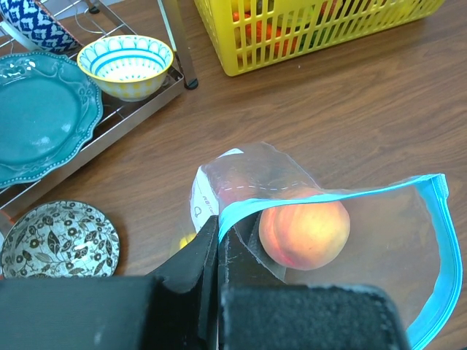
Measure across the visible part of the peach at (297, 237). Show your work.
Real span ≈ 7.6 cm
Endpoints: (261, 240), (348, 233)
Apparent span = √((348 - 261)² + (240 - 233)²) = 87 px
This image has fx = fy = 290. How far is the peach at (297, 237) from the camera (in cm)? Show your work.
Depth = focal length × real span / apparent span = 290 × 7.6 / 87 = 25.3 cm
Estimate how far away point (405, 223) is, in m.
0.373
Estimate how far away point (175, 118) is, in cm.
43.7
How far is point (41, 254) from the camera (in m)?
0.336
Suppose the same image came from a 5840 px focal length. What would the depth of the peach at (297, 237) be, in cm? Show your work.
Depth = focal length × real span / apparent span = 5840 × 7.6 / 87 = 510.2 cm
